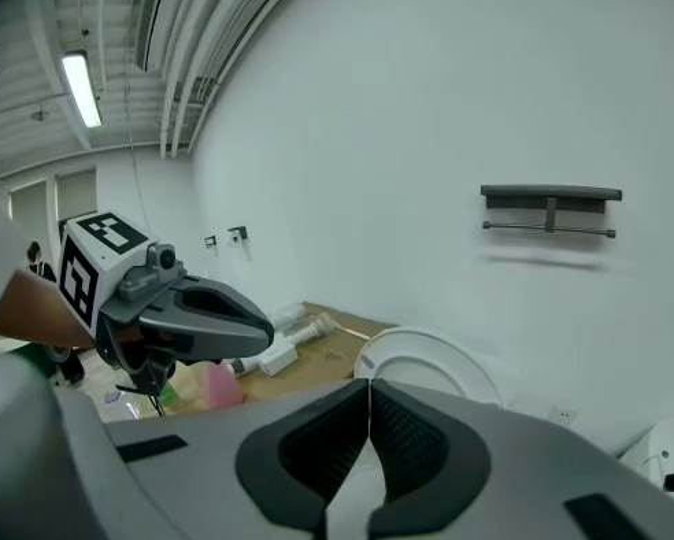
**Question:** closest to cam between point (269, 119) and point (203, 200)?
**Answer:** point (269, 119)

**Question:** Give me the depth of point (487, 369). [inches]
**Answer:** 10.4

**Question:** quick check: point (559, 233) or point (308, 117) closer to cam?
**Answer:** point (559, 233)

